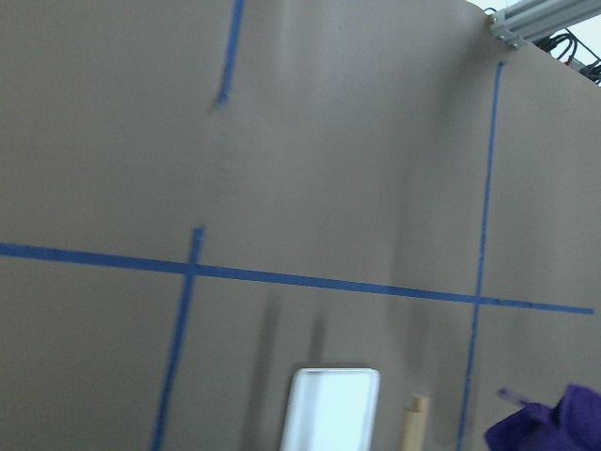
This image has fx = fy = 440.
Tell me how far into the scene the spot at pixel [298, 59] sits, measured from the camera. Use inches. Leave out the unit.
16.8
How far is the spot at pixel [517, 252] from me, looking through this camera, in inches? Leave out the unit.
26.1
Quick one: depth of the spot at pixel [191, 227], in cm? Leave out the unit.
38.2
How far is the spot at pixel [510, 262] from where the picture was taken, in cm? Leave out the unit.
65.4
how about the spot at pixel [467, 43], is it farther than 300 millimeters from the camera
Yes.
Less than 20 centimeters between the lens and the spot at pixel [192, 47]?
No.
